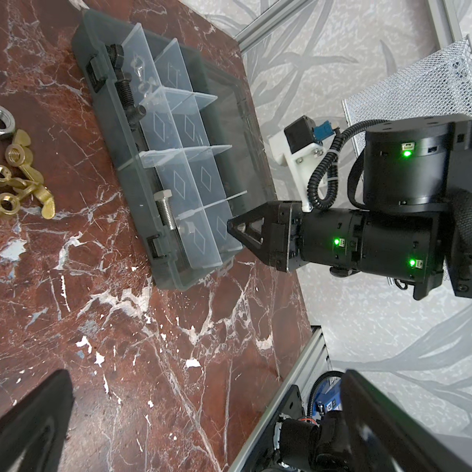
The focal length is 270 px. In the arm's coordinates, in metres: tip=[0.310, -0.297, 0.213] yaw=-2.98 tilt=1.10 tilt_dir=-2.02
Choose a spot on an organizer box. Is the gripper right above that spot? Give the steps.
Organizer box: at (131, 205)
Where the gripper would land: (22, 363)
Offset right in the image ≈ 0.076 m
Offset up in the image ≈ 0.157 m
Image right, in the arm's axes = (cos(yaw), sin(yaw)) = (cos(-2.98), sin(-2.98)) = (-0.987, -0.161)
Image up, in the arm's axes = (-sin(yaw), cos(yaw)) = (0.161, -0.987)
Move = offset right × image right + offset up × image up = 0.076 × (-0.987, -0.161) + 0.157 × (0.161, -0.987) = (-0.050, -0.167) m
Target = tip + move = (0.310, -0.297) + (-0.050, -0.167) = (0.260, -0.464) m
Distance to move = √((-0.050)² + (-0.167)²) = 0.174 m
Lined up (within 0.02 m)? 0.174 ≥ 0.02, so no
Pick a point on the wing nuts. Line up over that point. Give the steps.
Wing nuts: at (0, 173)
Where the gripper would land: (22, 363)
Offset right in the image ≈ -0.048 m
Offset up in the image ≈ 0.143 m
Image right, in the arm's axes = (cos(yaw), sin(yaw)) = (cos(-2.98), sin(-2.98)) = (-0.987, -0.161)
Image up, in the arm's axes = (-sin(yaw), cos(yaw)) = (0.161, -0.987)
Move = offset right × image right + offset up × image up = -0.048 × (-0.987, -0.161) + 0.143 × (0.161, -0.987) = (0.070, -0.133) m
Target = tip + move = (0.310, -0.297) + (0.070, -0.133) = (0.380, -0.430) m
Distance to move = √(0.070² + (-0.133)²) = 0.150 m
Lined up already (within 0.02 m)? 0.150 ≥ 0.02, so no
